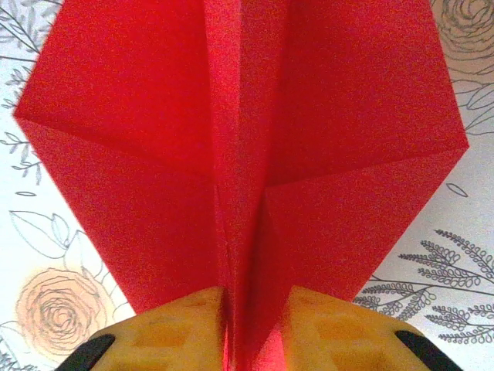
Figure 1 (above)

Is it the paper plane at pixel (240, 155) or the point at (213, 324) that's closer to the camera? The point at (213, 324).
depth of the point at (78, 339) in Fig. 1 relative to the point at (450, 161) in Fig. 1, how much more 1.0 in.
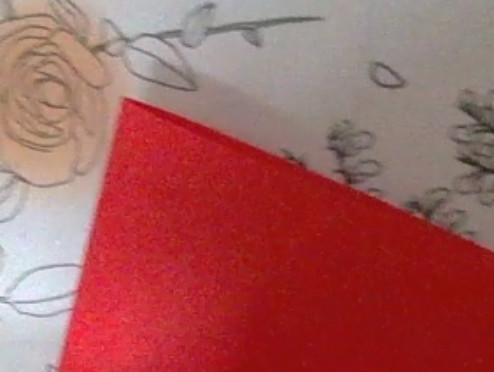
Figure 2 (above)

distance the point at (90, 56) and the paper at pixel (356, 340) 2.1 in.
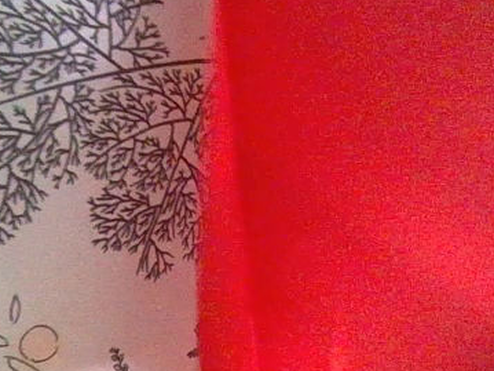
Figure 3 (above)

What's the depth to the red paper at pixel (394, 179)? 4.5 in.
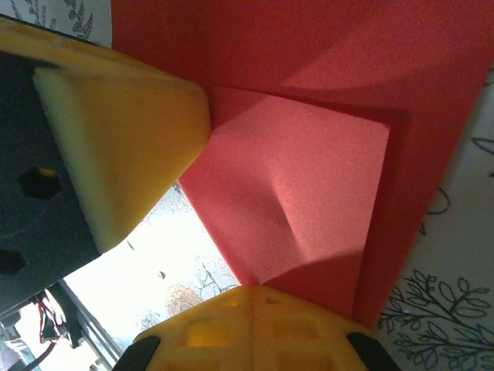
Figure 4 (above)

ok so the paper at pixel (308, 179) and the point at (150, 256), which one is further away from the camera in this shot The point at (150, 256).
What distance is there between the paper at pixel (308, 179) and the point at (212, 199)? 1.4 in.
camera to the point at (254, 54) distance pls 2.5 in.
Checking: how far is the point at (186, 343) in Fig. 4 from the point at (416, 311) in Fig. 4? 1.9 in.
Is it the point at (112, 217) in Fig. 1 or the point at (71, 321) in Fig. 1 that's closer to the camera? The point at (112, 217) in Fig. 1.
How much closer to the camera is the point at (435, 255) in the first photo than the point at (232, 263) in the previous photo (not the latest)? 0.8 in.
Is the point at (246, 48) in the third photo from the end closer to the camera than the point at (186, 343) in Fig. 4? No.
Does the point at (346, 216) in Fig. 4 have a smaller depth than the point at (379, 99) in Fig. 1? Yes.
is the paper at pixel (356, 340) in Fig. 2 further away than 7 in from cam No.
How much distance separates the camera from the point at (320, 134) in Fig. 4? 2.4 in.
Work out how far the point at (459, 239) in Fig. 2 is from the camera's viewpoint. 3.2 in.
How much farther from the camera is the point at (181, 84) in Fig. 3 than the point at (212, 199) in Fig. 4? 0.8 in.
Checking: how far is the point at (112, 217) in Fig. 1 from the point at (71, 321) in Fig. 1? 2.1 in.
